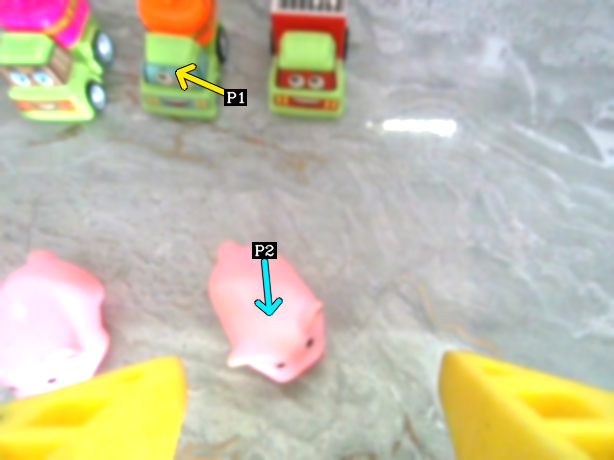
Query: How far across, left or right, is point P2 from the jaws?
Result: left by 1.3 cm
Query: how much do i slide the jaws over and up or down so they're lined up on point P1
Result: left by 4.8 cm, up by 6.6 cm
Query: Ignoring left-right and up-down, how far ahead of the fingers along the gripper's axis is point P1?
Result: approximately 7.7 cm
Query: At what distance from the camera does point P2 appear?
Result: approximately 11.7 cm
